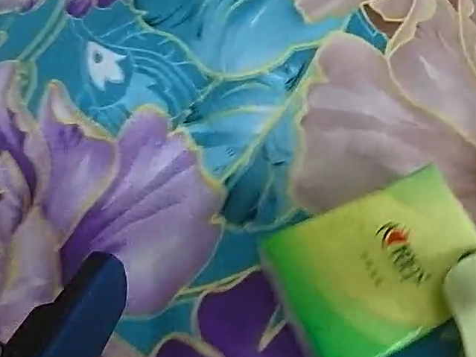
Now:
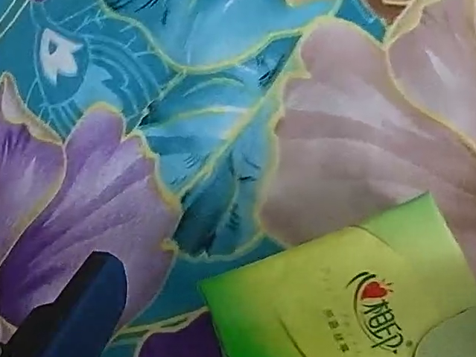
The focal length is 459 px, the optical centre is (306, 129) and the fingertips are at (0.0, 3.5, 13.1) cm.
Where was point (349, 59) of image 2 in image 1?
[358, 66]
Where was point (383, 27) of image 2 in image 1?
[384, 40]
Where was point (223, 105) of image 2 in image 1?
[255, 105]
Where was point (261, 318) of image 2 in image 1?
[311, 263]
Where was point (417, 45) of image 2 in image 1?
[413, 54]
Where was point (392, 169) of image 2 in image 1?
[400, 152]
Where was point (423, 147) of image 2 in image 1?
[423, 135]
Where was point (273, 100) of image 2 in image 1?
[298, 100]
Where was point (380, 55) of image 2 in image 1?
[383, 63]
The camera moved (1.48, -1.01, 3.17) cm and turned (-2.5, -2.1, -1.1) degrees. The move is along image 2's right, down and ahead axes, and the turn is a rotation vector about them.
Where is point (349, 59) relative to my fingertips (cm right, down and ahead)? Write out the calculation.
Match in image 1: (358, 66)
Lens distortion: small
Corrected for the turn = (358, 66) rotated by (2.5, 2.1, 1.1) degrees = (377, 46)
Parallax in x = 377 - 349 = 28 px
Pixels from centre = 377 - 306 = 71 px
Depth = (focal length * move right - pixels from centre * move ahead) / parallax = (459 * 1.48 - 71 * 3.17) / 28 = (679.32 - 225.07) / 28 = 454.25 / 28 = 16.2 cm
Right of the camera = (x - centre x) * depth / focal length = (349 - 306) * 16.2 / 459 = 1.5 cm
Down from the camera = (y - centre y) * depth / focal length = (59 - 129) * 16.2 / 459 = -2.5 cm
From the fingertips = (right, down, depth) - fingertips = (1.5, -2.5, 16.2) - (0.0, 3.5, 13.1) = (1.5, -6.0, 3.1) cm
Between the fingers? no
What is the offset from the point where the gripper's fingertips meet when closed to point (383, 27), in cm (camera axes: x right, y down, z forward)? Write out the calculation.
Match in image 1: (384, 40)
Lens distortion: small
Corrected for the turn = (384, 40) rotated by (2.5, 2.1, 1.1) degrees = (404, 20)
Parallax in x = 404 - 383 = 21 px
Pixels from centre = 404 - 306 = 98 px
Depth = (focal length * move right - pixels from centre * move ahead) / parallax = (459 * 1.48 - 98 * 3.17) / 21 = (679.32 - 310.66) / 21 = 368.66 / 21 = 17.6 cm
Right of the camera = (x - centre x) * depth / focal length = (383 - 306) * 17.6 / 459 = 3.0 cm
Down from the camera = (y - centre y) * depth / focal length = (27 - 129) * 17.6 / 459 = -3.9 cm
From the fingertips = (right, down, depth) - fingertips = (3.0, -3.9, 17.6) - (0.0, 3.5, 13.1) = (3.0, -7.4, 4.5) cm
Between the fingers? no
